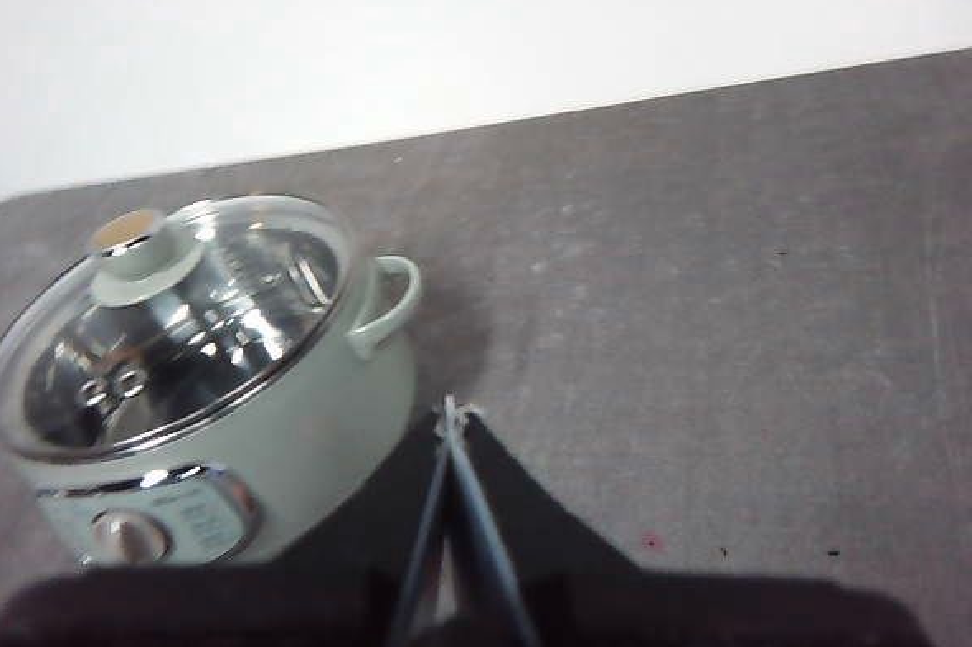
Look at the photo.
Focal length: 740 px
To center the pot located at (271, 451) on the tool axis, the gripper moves 0.097 metres left and 0.153 metres down.
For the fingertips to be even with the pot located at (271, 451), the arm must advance 0.218 metres.
